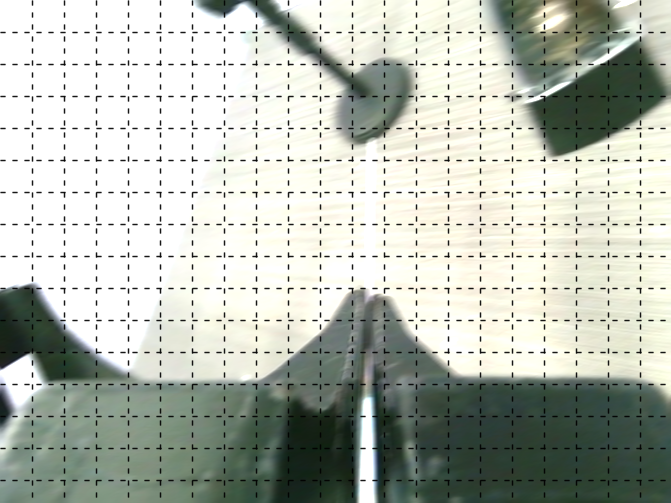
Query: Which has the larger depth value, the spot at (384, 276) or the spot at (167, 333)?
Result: spot at (167, 333)
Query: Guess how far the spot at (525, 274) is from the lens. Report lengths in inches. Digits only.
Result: 13.2
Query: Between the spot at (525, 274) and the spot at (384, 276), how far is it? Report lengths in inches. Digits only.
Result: 5.6
